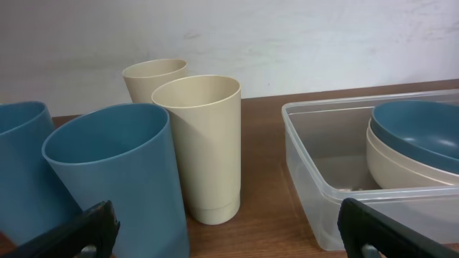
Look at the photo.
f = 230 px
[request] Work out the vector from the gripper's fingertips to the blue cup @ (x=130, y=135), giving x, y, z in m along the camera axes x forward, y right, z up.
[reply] (0.147, -0.104, 0.027)
